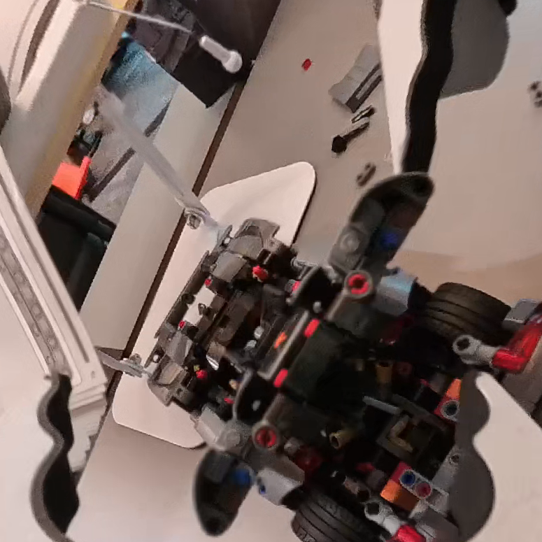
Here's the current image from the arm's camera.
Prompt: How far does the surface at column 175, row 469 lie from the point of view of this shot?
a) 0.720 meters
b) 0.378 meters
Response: b) 0.378 meters

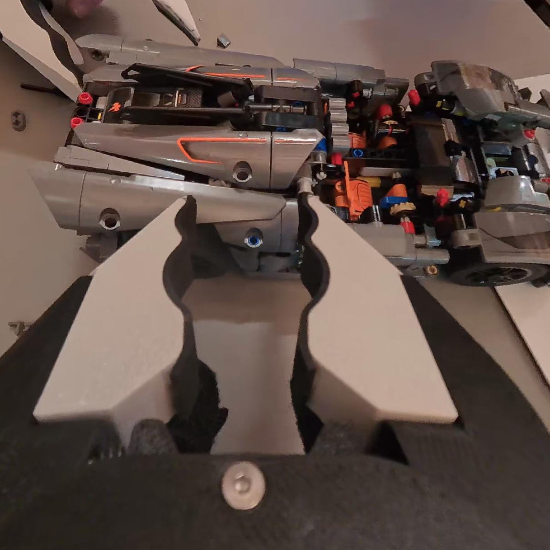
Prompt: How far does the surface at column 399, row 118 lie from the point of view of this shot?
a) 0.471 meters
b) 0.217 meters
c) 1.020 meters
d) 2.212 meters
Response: b) 0.217 meters

